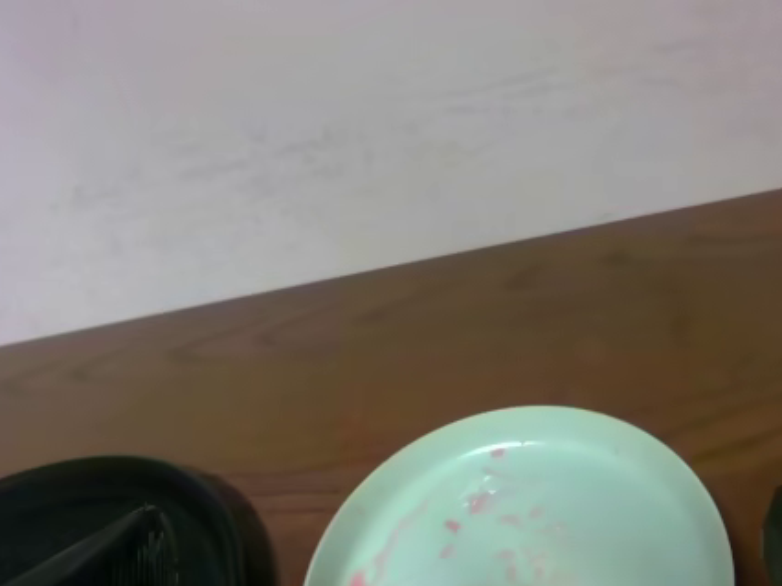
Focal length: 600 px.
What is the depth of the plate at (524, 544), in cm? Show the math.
Real size ~ 18.7 cm
Edge pixels: (325, 533), (724, 533)
Apparent size = 724 - 325 = 399 px
Distance = focal length * real size / apparent size = 600 * 18.7 / 399 = 28.1 cm
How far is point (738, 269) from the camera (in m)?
0.474
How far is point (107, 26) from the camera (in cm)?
52.0
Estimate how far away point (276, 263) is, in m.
0.629
